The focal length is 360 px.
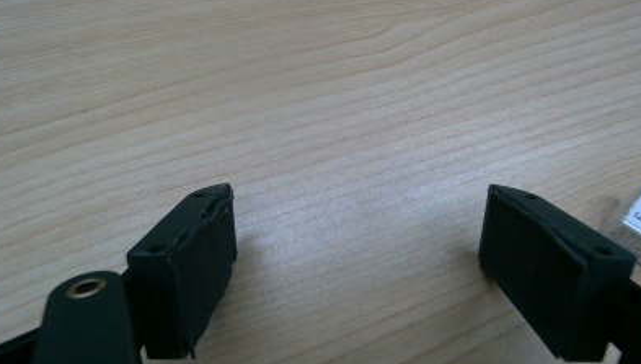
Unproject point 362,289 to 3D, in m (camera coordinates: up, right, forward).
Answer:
(-0.030, 0.012, 0.099)

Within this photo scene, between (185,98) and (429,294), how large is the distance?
109 mm

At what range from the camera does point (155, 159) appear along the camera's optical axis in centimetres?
12.1

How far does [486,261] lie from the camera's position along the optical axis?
9.7 cm

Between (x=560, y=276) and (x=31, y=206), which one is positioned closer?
(x=560, y=276)

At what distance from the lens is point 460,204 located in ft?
0.366

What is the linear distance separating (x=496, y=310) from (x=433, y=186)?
4.0 cm

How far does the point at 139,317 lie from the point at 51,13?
0.547 ft

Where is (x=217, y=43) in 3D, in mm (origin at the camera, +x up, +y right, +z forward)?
(59, -43, 150)

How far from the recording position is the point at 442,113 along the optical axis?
0.130 metres

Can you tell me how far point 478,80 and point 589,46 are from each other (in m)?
0.055

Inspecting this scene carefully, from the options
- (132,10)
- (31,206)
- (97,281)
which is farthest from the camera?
(132,10)

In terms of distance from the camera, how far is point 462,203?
0.367 ft

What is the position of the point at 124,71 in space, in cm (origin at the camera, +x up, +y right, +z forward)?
(4.5, -7.9, 14.2)

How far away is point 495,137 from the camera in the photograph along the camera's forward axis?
0.408 ft

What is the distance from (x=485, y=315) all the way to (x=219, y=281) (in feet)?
0.231

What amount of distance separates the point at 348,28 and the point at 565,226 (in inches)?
4.78

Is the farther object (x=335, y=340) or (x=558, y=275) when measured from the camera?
(x=335, y=340)

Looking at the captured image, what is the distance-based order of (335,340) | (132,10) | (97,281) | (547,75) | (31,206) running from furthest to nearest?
(132,10)
(547,75)
(31,206)
(335,340)
(97,281)

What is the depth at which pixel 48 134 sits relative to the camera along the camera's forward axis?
127 millimetres

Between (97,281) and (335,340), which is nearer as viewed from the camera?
(97,281)

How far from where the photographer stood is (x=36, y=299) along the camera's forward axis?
9.8 centimetres

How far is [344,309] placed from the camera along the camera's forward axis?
9.6 cm
